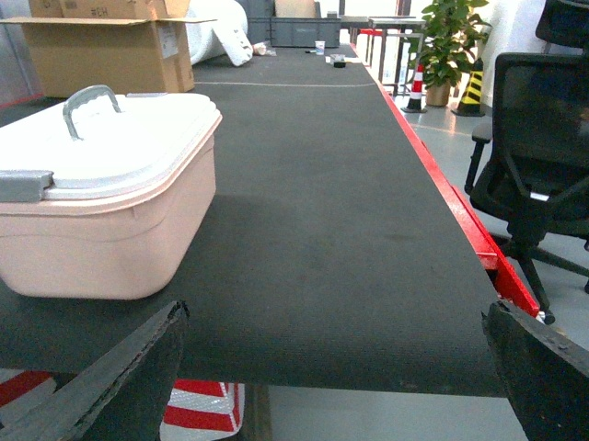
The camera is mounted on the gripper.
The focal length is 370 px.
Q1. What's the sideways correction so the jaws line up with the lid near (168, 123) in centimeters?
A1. left by 17.6

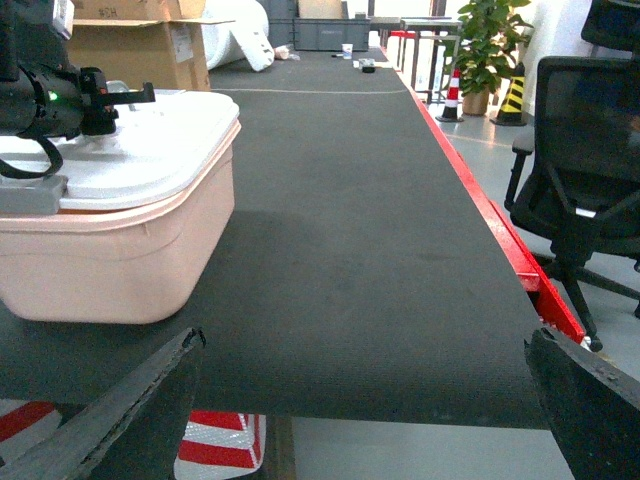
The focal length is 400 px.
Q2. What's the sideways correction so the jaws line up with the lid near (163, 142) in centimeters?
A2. left by 18.4

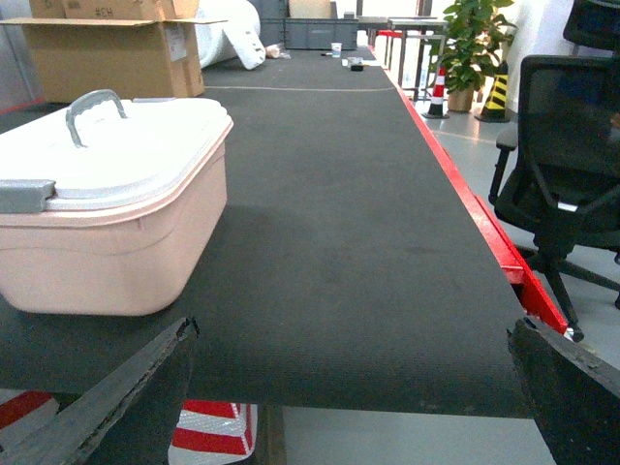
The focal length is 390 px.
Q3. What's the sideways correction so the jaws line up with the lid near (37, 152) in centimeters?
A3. left by 29.5

